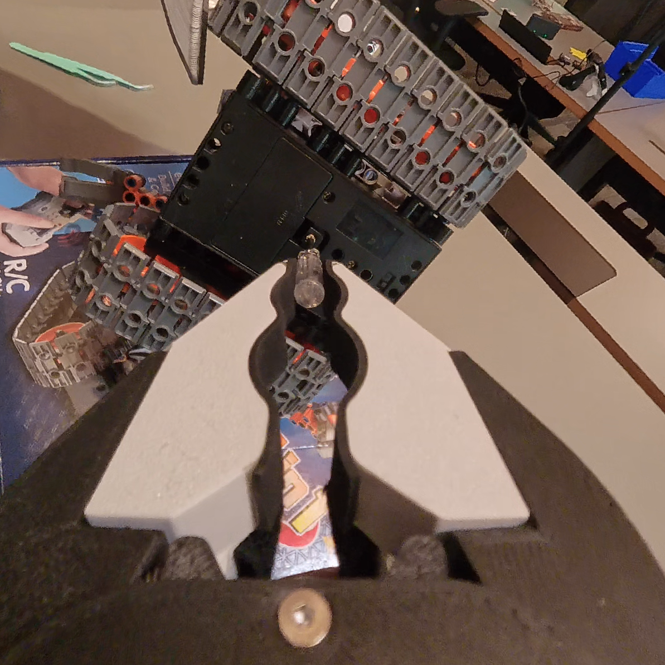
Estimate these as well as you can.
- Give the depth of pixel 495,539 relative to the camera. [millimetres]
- Close to 64 millimetres.
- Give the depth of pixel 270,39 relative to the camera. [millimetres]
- Close to 136 millimetres.
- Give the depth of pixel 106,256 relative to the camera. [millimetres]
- Close to 170 millimetres.
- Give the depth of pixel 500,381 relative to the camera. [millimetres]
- Close to 381 millimetres.
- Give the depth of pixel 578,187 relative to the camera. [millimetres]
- Close to 1997 millimetres.
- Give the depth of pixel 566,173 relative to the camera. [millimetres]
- Close to 2038 millimetres.
